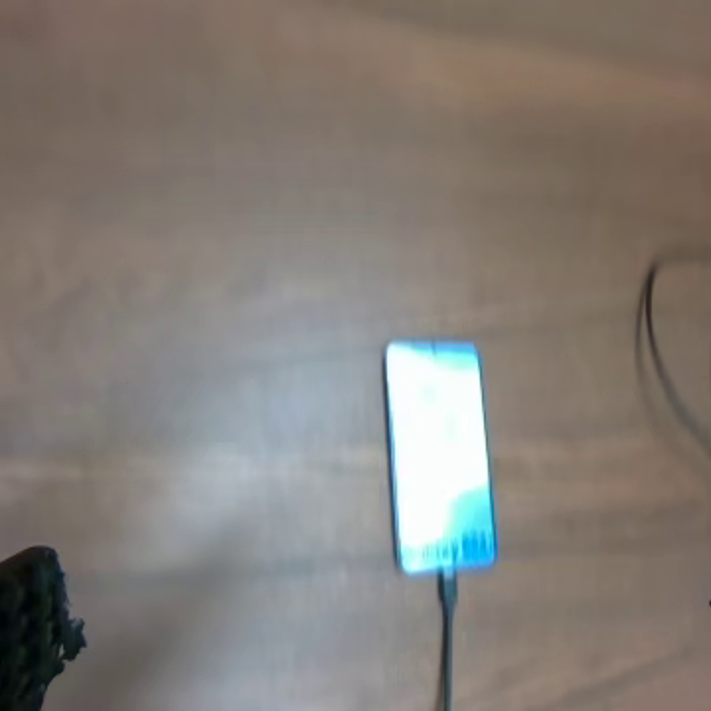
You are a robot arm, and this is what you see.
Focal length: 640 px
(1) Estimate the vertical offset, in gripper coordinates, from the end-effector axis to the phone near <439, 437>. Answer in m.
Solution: down by 0.185
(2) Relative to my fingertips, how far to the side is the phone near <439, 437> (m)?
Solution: right by 0.042
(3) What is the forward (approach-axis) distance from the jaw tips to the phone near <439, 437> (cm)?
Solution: 32.3
